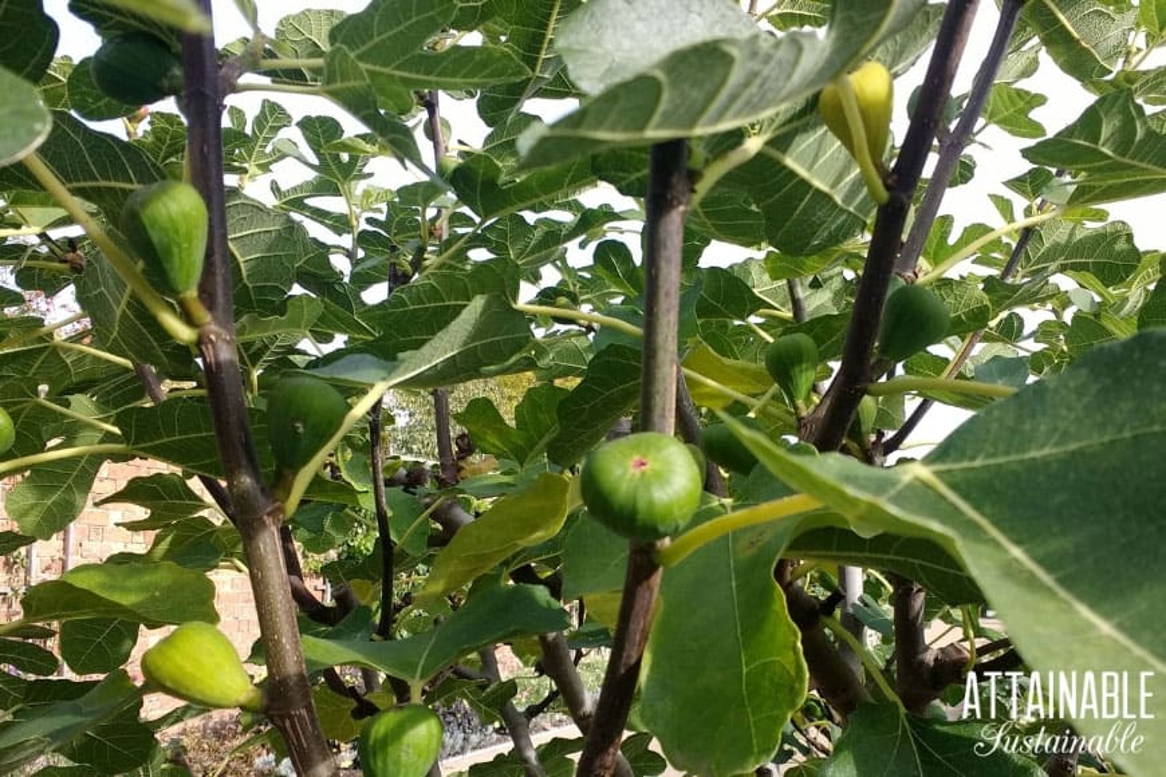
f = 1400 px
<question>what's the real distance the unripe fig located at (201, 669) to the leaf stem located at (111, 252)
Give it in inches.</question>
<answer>6.6</answer>
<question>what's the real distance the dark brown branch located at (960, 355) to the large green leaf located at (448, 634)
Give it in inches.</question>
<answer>18.2</answer>
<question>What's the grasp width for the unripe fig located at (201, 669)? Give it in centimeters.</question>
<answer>3.0</answer>
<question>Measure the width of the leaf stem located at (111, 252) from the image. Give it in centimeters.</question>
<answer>0.6</answer>
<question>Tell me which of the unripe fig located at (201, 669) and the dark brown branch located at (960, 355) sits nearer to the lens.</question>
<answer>unripe fig</answer>
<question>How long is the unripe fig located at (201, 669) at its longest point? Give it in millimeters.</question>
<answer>47</answer>
